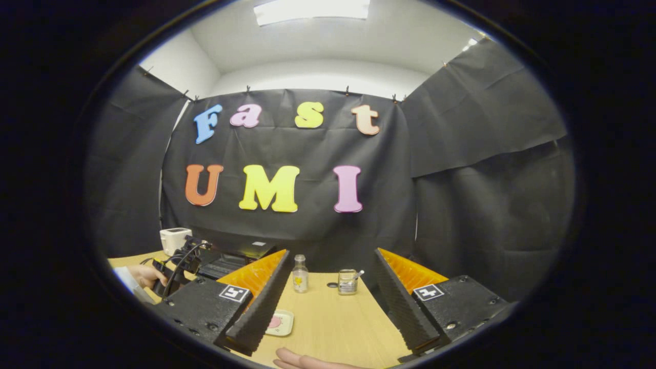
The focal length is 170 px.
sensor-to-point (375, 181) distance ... 39.5 inches
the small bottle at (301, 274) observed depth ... 21.7 inches
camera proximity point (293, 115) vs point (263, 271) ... point (263, 271)
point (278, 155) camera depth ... 38.4 inches
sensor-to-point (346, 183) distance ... 38.4 inches
